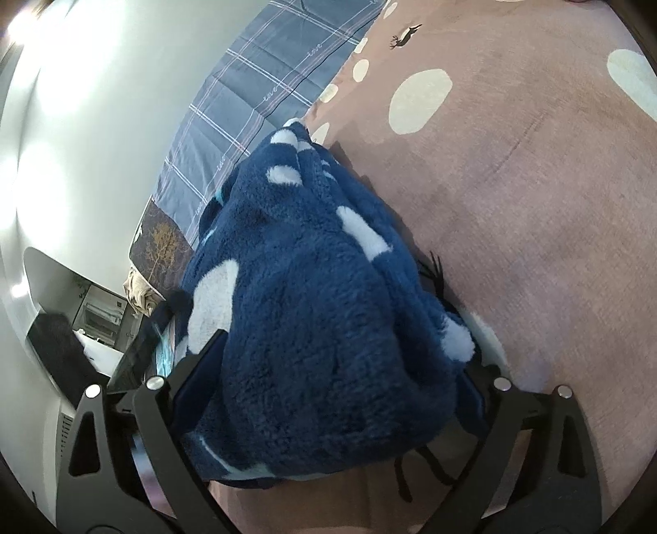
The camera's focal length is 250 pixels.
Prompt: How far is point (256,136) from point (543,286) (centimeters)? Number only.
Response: 101.6

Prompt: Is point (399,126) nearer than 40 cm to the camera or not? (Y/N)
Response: Y

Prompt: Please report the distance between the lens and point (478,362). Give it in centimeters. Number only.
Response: 7.5

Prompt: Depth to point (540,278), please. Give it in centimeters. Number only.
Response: 6.8

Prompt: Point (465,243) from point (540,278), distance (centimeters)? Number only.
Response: 4.1

